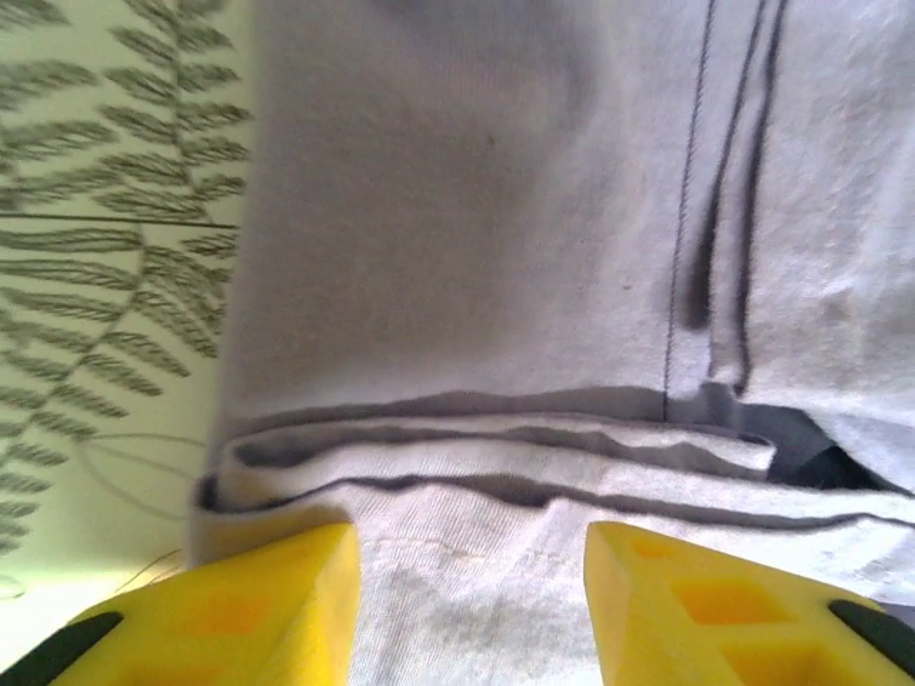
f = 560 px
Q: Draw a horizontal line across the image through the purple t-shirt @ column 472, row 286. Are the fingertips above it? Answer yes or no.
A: No.
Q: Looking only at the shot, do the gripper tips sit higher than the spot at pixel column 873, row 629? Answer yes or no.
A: Yes.
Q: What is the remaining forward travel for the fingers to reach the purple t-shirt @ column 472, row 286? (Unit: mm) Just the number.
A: 15
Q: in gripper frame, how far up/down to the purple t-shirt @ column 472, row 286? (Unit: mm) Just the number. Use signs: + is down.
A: -41
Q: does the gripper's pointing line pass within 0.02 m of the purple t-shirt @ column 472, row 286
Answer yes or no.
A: No.
